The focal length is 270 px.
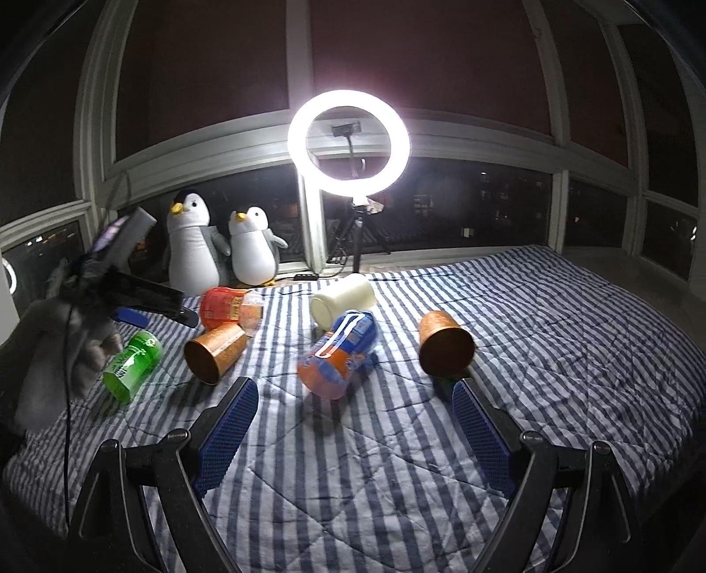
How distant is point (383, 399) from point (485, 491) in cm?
15.8

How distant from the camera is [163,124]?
50.1 centimetres

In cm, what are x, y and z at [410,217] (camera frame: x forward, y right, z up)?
(75.4, 16.7, 25.0)

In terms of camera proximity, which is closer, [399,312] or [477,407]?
[477,407]

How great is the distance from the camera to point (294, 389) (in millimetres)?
325

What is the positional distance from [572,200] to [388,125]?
86.2 centimetres

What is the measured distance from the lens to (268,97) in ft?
1.759

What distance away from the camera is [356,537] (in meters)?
0.157

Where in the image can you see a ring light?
(349, 150)

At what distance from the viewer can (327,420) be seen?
0.278 meters

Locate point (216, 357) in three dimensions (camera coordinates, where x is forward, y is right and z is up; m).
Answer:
(0.316, -0.177, -0.070)

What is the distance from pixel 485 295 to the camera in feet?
1.686

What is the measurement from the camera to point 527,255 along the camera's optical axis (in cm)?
62.0

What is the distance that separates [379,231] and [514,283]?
1.313 ft

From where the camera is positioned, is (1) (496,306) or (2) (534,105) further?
(2) (534,105)

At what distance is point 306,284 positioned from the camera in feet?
2.067

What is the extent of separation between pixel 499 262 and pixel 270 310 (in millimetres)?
559

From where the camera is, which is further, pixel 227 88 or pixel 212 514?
pixel 227 88
